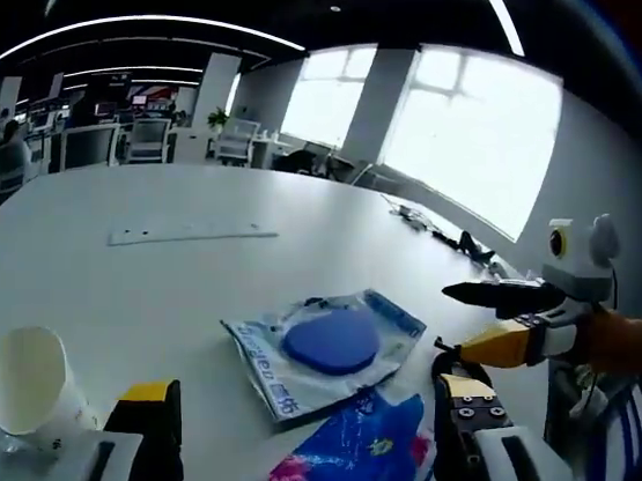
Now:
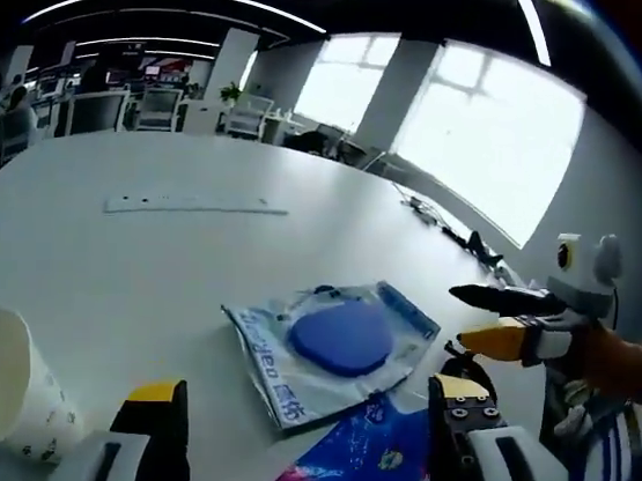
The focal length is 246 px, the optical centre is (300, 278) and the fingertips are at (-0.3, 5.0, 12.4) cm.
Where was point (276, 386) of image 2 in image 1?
[272, 385]
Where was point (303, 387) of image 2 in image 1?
[297, 386]
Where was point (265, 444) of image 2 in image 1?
[264, 436]
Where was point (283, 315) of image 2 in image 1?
[276, 326]
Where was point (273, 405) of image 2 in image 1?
[270, 401]
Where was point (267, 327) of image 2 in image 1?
[262, 337]
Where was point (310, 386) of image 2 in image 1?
[303, 385]
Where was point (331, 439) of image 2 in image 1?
[325, 430]
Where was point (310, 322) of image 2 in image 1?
[301, 330]
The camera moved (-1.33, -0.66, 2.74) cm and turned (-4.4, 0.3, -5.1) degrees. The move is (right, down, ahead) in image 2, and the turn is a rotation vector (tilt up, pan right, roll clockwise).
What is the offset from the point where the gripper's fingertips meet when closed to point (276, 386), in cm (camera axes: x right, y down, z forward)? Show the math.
Same point in image 1: (272, 385)
Lens distortion: small
With the camera's turn undone = (272, 385) rotated by (4.4, -0.3, 5.1) degrees = (263, 360)
Shift in y = 360 - 386 = -26 px
Pixels from centre = 360 - 278 = 82 px
Depth = (focal length * move down - pixels from centre * move ahead) / shift = (246 * (-0.66) - 82 * 2.74) / (-26) = (-162.36 - 224.68) / (-26) = -387.04 / (-26) = 14.9 cm
Right of the camera ~ -1.6 cm
Down from the camera ~ 7.1 cm
Offset = (right, down, depth) - fingertips = (-1.6, 7.1, 14.9) - (-0.3, 5.0, 12.4) = (-1.3, 2.1, 2.5) cm
Between the fingers? no
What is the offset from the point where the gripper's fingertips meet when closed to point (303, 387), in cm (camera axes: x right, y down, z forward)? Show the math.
Same point in image 1: (297, 386)
Lens distortion: small
With the camera's turn undone = (297, 386) rotated by (4.4, -0.3, 5.1) degrees = (287, 363)
Shift in y = 363 - 387 = -24 px
Pixels from centre = 363 - 278 = 85 px
Depth = (focal length * move down - pixels from centre * move ahead) / shift = (246 * (-0.66) - 85 * 2.74) / (-24) = (-162.36 - 232.9) / (-24) = -395.26 / (-24) = 16.5 cm
Right of the camera ~ 0.2 cm
Down from the camera ~ 7.9 cm
Offset = (right, down, depth) - fingertips = (0.2, 7.9, 16.5) - (-0.3, 5.0, 12.4) = (0.5, 2.9, 4.1) cm
Between the fingers? no
